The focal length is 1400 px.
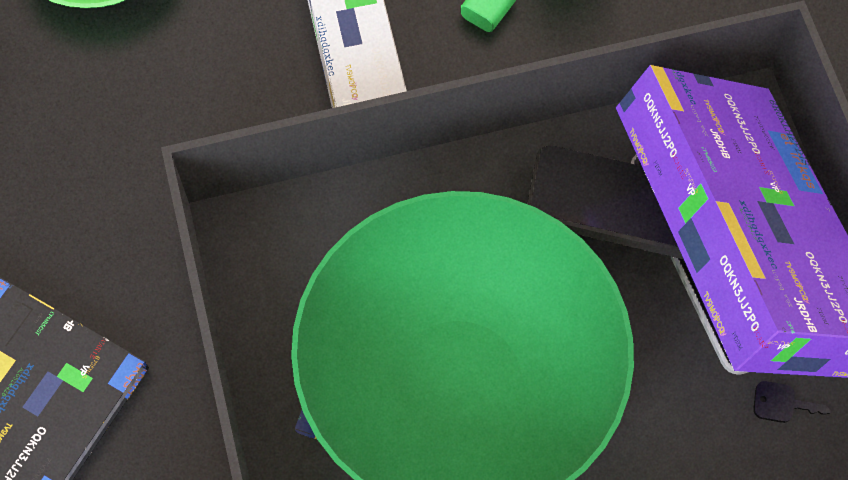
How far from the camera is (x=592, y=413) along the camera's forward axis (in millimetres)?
794

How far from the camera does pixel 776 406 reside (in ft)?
2.726

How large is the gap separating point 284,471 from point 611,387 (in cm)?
19.6

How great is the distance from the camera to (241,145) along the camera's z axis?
32.60 inches

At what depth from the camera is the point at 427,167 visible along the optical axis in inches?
35.10

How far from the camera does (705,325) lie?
0.847 metres

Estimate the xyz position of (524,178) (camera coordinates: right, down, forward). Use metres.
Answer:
(0.064, -0.039, 0.889)

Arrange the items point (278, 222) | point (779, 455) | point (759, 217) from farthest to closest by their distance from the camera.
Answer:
point (278, 222) > point (779, 455) > point (759, 217)

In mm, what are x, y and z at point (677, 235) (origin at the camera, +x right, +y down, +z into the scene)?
(143, -3, 787)

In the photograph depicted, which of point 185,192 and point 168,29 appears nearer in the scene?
point 185,192

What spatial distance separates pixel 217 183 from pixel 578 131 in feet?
0.765

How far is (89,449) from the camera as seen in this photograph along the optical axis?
0.822m

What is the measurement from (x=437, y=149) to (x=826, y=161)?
24.3cm

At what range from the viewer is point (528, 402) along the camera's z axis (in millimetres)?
827

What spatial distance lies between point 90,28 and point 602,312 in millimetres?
394

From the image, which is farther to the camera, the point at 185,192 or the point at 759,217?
the point at 185,192

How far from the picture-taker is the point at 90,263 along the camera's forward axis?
0.867m

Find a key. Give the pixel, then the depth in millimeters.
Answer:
[781, 402], 832 millimeters
